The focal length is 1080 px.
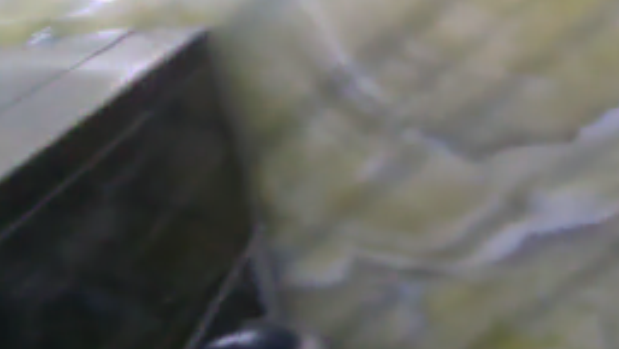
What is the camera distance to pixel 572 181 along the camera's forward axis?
0.41 metres

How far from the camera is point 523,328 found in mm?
437

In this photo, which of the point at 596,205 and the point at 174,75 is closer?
the point at 174,75

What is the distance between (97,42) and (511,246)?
0.568 ft

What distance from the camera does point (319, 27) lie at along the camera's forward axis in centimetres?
41.6

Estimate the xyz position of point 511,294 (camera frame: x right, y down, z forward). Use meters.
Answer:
(0.081, 0.049, 0.434)

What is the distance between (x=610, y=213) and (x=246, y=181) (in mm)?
142

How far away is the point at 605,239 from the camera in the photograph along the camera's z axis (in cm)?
41.9

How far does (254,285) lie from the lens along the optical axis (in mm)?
401

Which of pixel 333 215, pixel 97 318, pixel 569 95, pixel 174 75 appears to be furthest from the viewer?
pixel 333 215

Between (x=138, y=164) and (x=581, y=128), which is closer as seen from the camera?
(x=138, y=164)

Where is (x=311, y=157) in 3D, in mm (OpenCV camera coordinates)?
(1, -7, 432)

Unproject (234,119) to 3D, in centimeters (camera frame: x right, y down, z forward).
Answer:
(-2.8, -2.1, 42.1)

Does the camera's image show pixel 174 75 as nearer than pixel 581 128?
Yes

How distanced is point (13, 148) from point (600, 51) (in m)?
0.22

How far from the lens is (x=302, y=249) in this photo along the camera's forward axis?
0.45 m

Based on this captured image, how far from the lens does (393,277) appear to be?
44.1 centimetres

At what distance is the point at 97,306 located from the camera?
27.5cm

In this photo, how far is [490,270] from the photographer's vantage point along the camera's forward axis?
43.2cm

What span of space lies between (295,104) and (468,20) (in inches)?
2.95

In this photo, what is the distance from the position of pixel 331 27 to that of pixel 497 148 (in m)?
0.08

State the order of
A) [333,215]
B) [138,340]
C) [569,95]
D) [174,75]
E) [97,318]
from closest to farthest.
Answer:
[97,318], [138,340], [174,75], [569,95], [333,215]
